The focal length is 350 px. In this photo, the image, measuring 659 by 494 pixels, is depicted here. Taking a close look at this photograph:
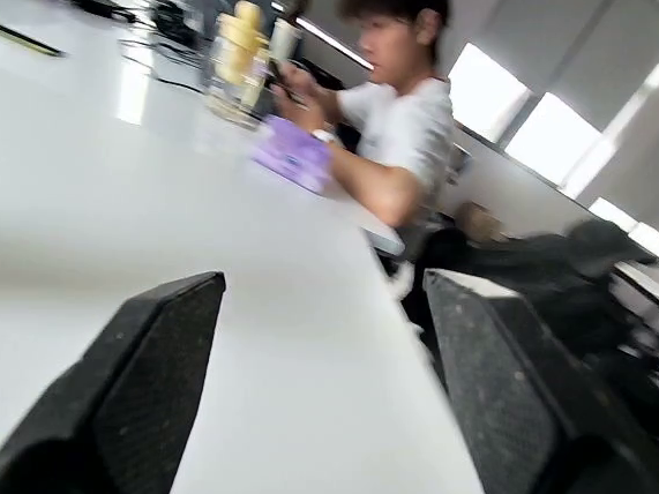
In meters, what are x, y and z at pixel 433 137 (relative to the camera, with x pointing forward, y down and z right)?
(0.697, -0.215, 0.206)

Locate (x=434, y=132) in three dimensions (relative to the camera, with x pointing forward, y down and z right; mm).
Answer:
(706, -229, 210)

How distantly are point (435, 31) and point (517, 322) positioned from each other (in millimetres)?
876

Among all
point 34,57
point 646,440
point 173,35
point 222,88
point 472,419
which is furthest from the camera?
point 173,35

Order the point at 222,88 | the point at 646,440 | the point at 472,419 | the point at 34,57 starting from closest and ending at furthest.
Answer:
the point at 646,440 < the point at 472,419 < the point at 34,57 < the point at 222,88

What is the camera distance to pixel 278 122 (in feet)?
1.675

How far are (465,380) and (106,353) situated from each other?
2.79 inches

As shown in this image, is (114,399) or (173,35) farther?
(173,35)

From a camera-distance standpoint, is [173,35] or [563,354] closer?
[563,354]

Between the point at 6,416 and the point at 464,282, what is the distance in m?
0.183

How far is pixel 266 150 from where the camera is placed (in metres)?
0.519

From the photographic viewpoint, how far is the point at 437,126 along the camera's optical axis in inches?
28.13

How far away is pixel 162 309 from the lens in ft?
0.230

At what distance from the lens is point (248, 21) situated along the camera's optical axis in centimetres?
54.9

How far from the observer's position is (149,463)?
2.52 inches

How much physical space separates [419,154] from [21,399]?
655 millimetres

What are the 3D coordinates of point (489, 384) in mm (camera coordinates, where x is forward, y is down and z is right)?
(66, 26, 31)

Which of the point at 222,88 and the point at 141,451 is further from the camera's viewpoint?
the point at 222,88

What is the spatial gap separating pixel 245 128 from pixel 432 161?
351 millimetres

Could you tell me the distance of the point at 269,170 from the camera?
20.65 inches

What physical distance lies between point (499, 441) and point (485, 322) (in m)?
0.021

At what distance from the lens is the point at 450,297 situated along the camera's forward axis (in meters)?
0.085

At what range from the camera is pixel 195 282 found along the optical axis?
87 millimetres
